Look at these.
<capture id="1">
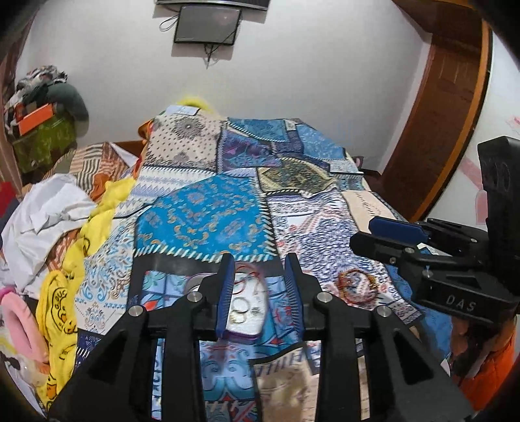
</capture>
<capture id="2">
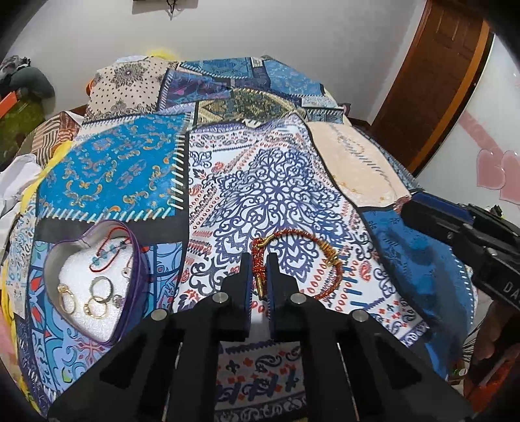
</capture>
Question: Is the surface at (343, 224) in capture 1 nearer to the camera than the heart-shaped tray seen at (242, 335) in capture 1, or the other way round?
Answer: heart-shaped tray seen at (242, 335) in capture 1

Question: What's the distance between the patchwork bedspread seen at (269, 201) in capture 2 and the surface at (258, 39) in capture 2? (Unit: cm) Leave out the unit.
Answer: 142.9

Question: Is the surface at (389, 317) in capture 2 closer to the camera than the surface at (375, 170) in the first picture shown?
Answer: Yes.

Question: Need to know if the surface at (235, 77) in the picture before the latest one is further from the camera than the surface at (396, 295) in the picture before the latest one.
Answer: Yes.

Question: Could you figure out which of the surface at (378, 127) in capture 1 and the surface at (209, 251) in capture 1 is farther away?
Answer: surface at (378, 127) in capture 1

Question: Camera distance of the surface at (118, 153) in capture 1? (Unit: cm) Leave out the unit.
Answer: 73.0

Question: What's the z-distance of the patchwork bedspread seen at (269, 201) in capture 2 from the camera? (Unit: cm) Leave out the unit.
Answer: 15.6

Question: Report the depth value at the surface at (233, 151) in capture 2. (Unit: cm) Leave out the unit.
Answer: 24.1

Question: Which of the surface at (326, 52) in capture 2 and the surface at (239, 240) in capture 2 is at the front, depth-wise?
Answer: surface at (239, 240) in capture 2

